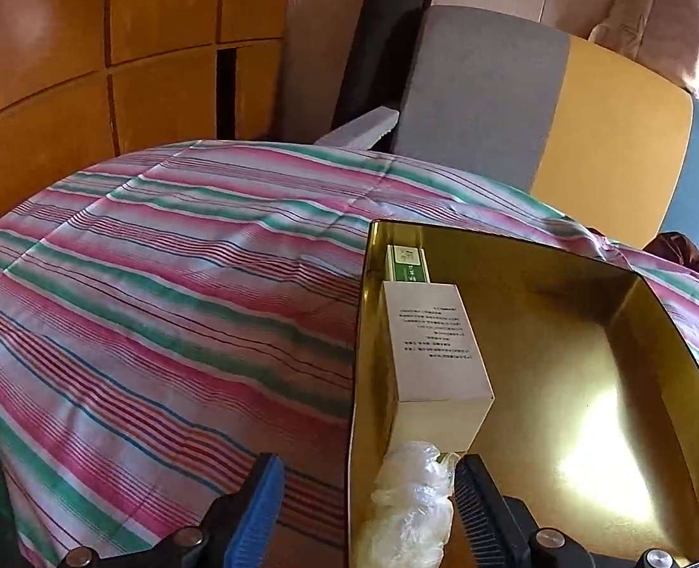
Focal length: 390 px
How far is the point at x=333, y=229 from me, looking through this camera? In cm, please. 39.6 centimetres
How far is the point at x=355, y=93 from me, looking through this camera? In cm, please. 101.7 centimetres
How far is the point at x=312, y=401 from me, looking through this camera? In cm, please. 23.2 centimetres
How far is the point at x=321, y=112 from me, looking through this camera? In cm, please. 127.1 centimetres
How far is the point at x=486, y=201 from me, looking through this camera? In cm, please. 48.4 centimetres
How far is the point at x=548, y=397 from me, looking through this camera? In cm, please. 24.6 centimetres
